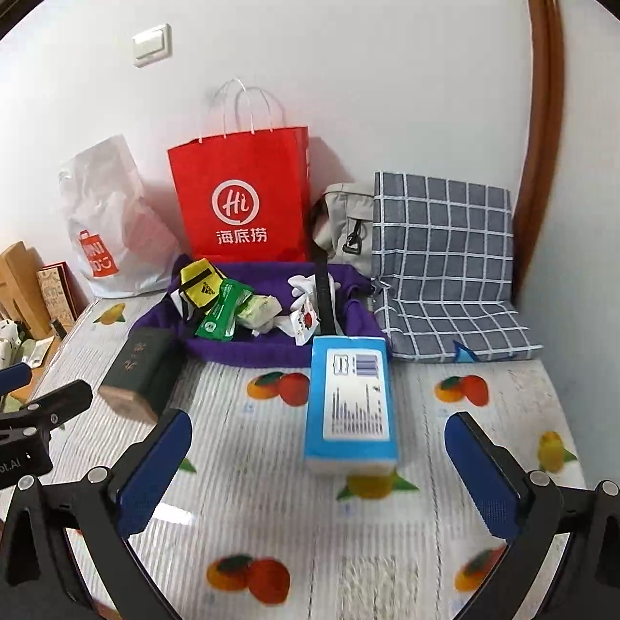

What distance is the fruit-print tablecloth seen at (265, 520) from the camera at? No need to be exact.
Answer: Roughly 25 cm.
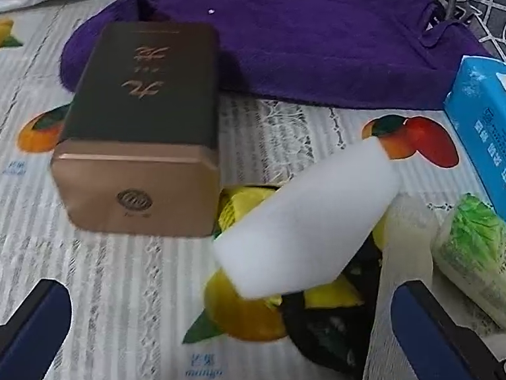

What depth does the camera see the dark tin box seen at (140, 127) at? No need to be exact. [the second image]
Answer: Roughly 18 cm.
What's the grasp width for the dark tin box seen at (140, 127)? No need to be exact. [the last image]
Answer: The dark tin box seen at (140, 127): about 8 cm.
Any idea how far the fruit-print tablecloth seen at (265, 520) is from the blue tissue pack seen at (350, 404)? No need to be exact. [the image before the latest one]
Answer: It's about 15 cm.
